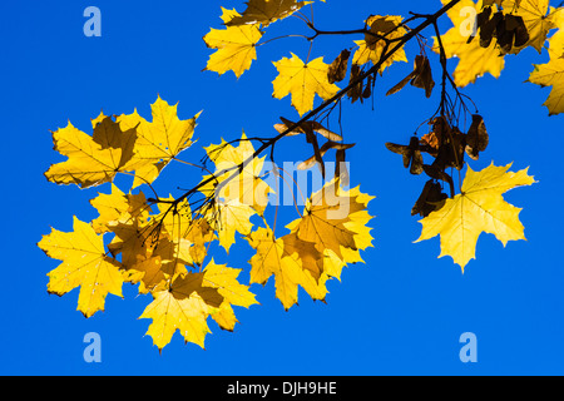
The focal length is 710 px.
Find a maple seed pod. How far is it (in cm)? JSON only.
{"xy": [476, 138], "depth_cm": 64.5}
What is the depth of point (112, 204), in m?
0.663
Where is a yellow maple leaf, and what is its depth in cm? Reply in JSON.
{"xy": [476, 213], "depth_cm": 63.8}
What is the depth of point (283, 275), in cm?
68.4
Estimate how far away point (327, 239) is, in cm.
63.7
